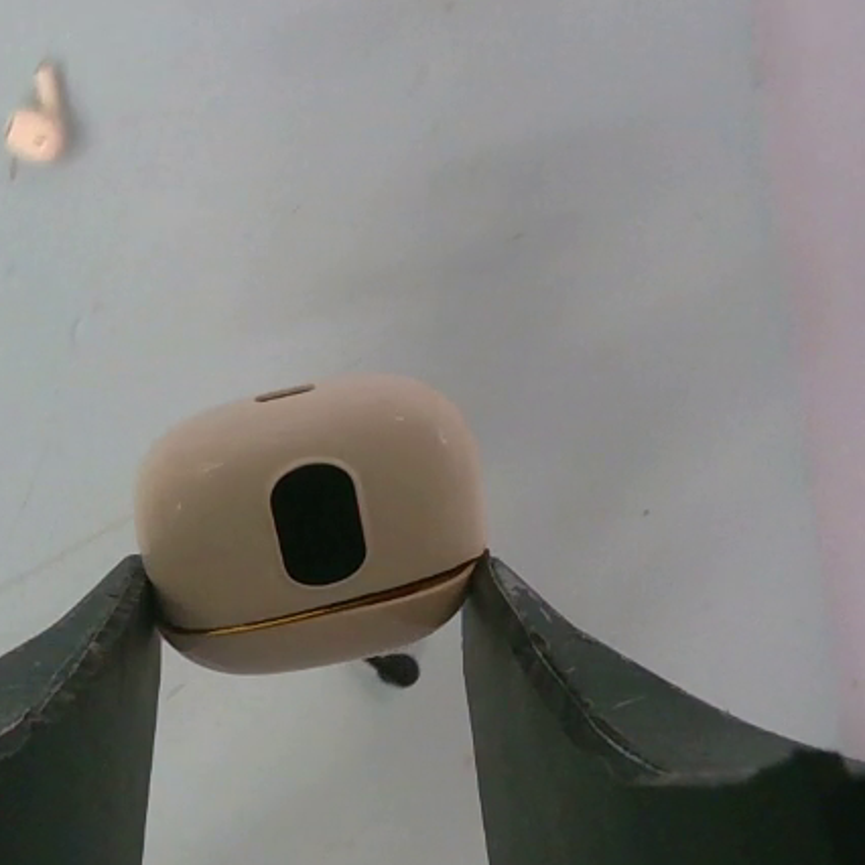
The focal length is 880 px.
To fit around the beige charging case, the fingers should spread 5cm.
